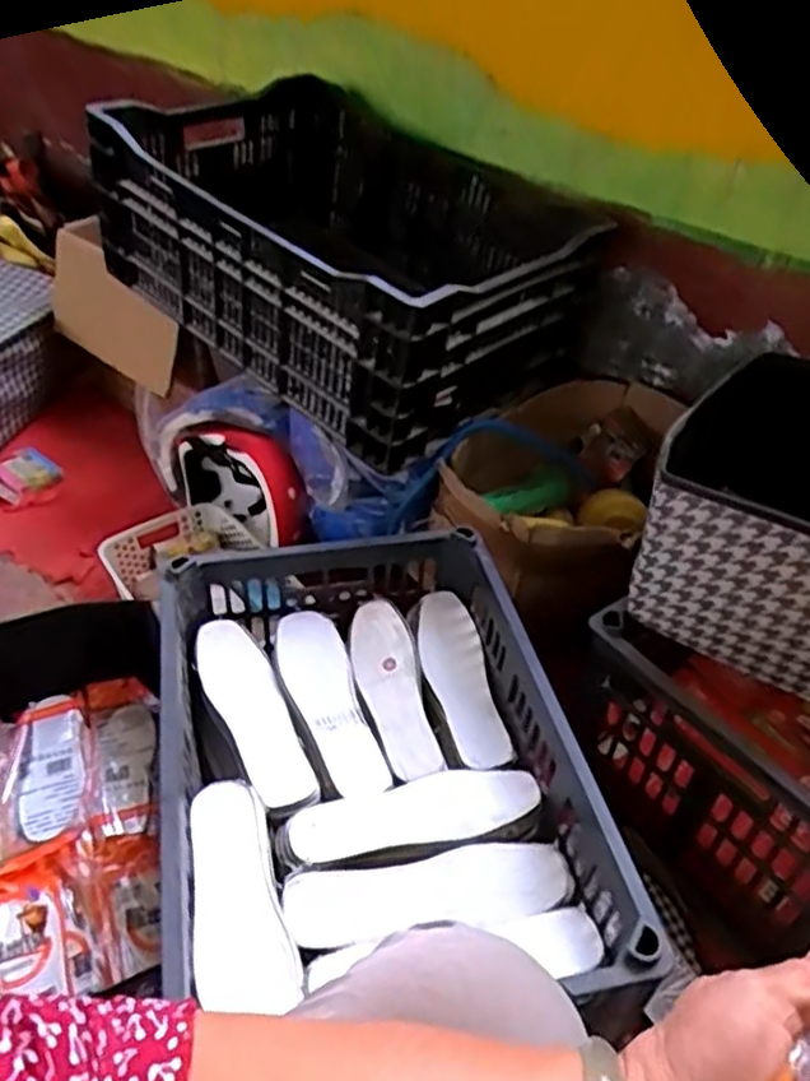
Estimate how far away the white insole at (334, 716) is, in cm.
81.7
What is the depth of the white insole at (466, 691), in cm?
85.2
